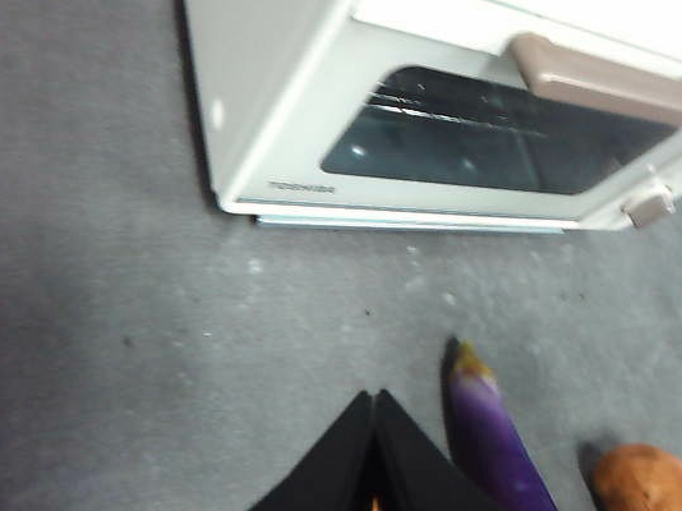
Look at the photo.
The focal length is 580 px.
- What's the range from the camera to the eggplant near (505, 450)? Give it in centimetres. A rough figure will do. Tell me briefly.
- The depth of the eggplant near (505, 450) is 33cm.
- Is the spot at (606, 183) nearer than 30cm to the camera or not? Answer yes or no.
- No.
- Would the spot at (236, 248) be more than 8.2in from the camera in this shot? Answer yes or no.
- Yes.
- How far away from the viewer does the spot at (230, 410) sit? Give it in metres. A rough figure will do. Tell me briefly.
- The camera is separated from the spot at (230, 410) by 0.32m.
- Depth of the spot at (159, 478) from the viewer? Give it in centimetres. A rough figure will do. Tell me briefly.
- The distance from the camera to the spot at (159, 478) is 28cm.
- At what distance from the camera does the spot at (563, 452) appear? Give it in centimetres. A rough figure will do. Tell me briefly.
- Seen from the camera, the spot at (563, 452) lies at a depth of 40cm.
